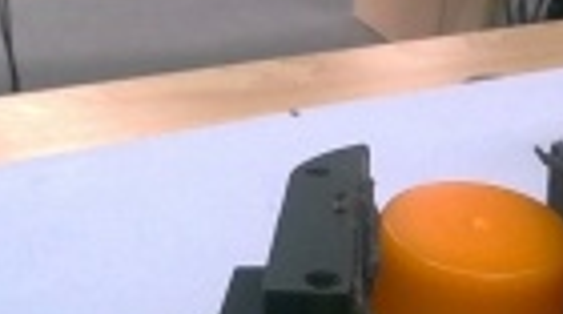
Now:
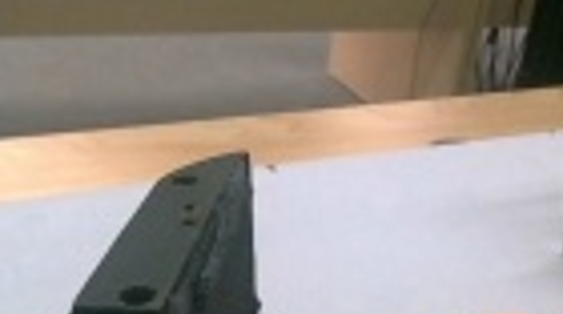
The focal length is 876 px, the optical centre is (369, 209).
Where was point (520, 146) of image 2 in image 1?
[562, 80]
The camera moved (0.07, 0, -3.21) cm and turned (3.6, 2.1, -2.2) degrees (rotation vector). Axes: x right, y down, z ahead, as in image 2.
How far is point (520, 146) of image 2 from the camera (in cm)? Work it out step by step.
Match in image 1: (562, 80)
Lens distortion: small
Corrected for the turn = (562, 80) rotated by (-3.6, -2.1, 2.2) degrees = (531, 143)
Disparity in x = 531 - 520 = 11 px
Pixels from centre = 531 - 369 = 162 px
Depth = (focal length × move right - pixels from centre × move ahead) / disparity = (876 × 0.07 - 162 × (-3.21)) / 11 = (61.32 - (-520.02)) / 11 = 581.34 / 11 = 52.8 cm
